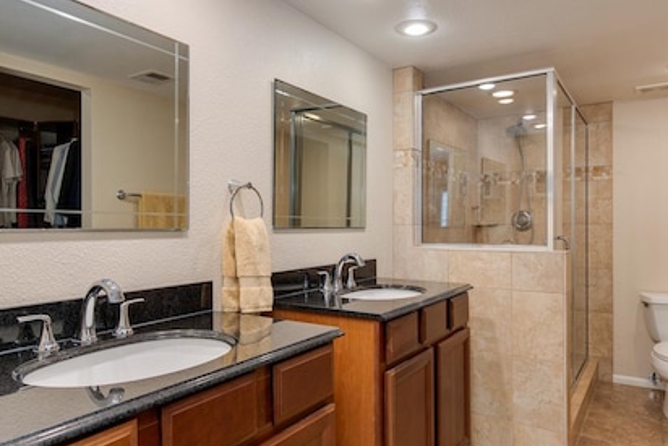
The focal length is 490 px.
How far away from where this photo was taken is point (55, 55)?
1.33 m

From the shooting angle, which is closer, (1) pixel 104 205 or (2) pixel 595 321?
(1) pixel 104 205

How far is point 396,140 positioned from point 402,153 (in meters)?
0.09

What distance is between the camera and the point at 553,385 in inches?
98.2

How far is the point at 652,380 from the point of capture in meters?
3.60

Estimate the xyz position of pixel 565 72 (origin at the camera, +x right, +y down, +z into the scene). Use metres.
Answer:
(1.44, -0.94, 3.08)

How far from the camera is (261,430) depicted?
3.93 ft

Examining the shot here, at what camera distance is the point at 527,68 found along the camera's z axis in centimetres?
301

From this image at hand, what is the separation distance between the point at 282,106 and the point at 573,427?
7.47 ft

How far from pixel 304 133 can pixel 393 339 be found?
40.1 inches

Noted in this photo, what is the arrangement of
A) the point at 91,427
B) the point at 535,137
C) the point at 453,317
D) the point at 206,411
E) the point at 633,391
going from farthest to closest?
1. the point at 633,391
2. the point at 535,137
3. the point at 453,317
4. the point at 206,411
5. the point at 91,427

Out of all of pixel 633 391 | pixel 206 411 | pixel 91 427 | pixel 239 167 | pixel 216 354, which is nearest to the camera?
pixel 91 427

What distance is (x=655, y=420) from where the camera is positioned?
3078 mm

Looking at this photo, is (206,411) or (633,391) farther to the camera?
(633,391)

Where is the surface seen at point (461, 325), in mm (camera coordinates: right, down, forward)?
(621, 501, 2391)

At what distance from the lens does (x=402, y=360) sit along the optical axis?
1.85m

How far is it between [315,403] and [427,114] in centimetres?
207

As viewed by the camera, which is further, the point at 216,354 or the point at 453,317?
the point at 453,317

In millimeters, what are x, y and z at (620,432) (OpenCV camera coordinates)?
(1693, 1240, 2907)

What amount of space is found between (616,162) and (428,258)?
1.95 metres

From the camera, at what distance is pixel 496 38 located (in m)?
2.56

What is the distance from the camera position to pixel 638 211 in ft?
12.1
